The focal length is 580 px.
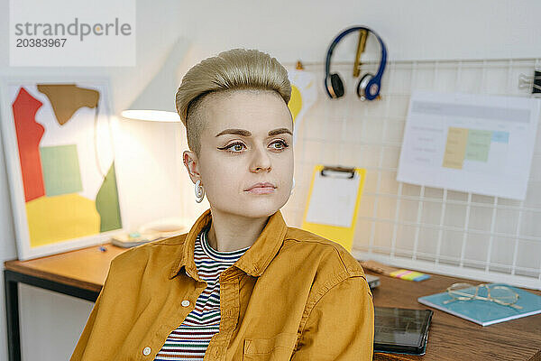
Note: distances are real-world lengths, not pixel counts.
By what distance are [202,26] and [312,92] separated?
22.3 inches

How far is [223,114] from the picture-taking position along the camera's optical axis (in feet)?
3.58

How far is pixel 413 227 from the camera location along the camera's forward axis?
178 cm

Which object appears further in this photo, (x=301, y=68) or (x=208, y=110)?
(x=301, y=68)

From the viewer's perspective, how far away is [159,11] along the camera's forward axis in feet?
7.08

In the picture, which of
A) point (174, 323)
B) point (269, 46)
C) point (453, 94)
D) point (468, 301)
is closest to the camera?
point (174, 323)

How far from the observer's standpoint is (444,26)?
169 centimetres

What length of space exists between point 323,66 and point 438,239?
2.15ft

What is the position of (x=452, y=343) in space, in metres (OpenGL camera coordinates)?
(0.37, -0.33, -1.17)

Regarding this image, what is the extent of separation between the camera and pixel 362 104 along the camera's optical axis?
1.83 meters

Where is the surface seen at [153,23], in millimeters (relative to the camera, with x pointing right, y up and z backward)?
(-428, 577, -2135)

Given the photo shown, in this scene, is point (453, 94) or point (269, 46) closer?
point (453, 94)

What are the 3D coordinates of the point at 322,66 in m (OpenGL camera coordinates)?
(0.17, 0.37, -1.89)

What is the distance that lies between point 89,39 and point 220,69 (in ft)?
3.20

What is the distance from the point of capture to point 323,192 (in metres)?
1.80

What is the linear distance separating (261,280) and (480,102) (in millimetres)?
930

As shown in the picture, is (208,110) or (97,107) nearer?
(208,110)

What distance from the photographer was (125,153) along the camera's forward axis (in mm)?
2055

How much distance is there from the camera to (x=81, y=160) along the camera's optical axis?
6.15 ft

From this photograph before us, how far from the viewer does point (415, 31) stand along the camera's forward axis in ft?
5.68

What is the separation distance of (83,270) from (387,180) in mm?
945

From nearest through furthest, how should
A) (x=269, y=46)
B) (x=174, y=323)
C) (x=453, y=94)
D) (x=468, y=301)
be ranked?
(x=174, y=323) < (x=468, y=301) < (x=453, y=94) < (x=269, y=46)

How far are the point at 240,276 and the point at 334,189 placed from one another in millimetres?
752
